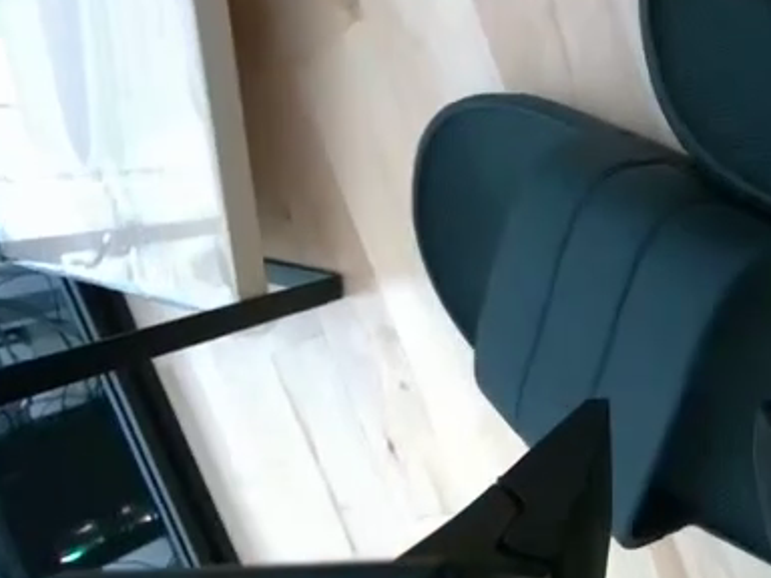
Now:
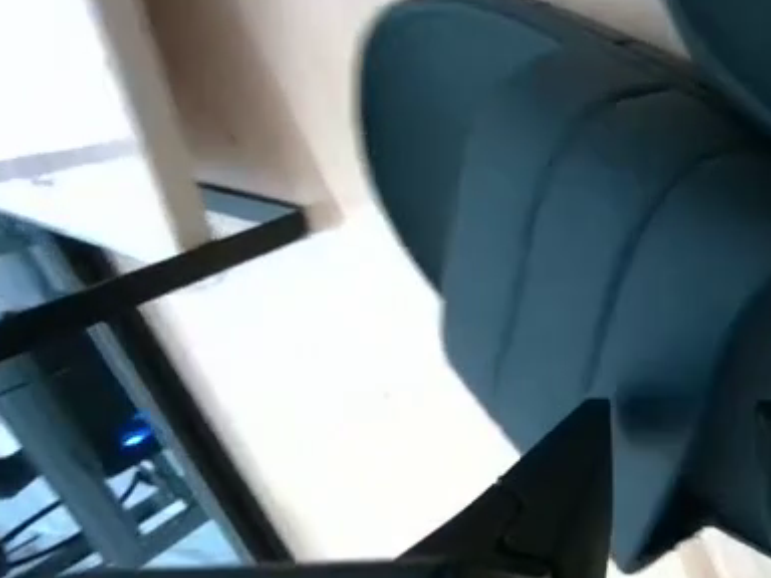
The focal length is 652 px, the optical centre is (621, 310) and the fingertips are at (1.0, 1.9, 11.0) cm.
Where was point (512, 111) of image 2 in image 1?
[548, 175]
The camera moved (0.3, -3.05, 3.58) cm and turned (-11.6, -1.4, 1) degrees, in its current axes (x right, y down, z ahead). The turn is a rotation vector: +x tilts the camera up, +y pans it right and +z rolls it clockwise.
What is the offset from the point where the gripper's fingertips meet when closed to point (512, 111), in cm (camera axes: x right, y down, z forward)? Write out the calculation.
Same point in image 1: (548, 175)
Lens distortion: small
Without the rotation = (548, 175) rotated by (11.6, 1.4, -1) degrees = (556, 31)
Disparity in y = 31 - 111 = -80 px
Pixels from centre = 31 - 310 = -279 px
Depth = (focal length × move down - pixels from centre × move ahead) / disparity = (652 × (-3.05) - (-279) × 3.58) / (-80) = (-1988.6 - (-998.82)) / (-80) = -989.78 / (-80) = 12.4 cm
Right of the camera = (x - centre x) × depth / focal length = (512 - 621) × 12.4 / 652 = -2.1 cm
Down from the camera = (y - centre y) × depth / focal length = (111 - 310) × 12.4 / 652 = -3.8 cm
From the fingertips = (right, down, depth) - fingertips = (-2.1, -3.8, 12.4) - (1.0, 1.9, 11.0) = (-3.1, -5.7, 1.4) cm
Between the fingers? no
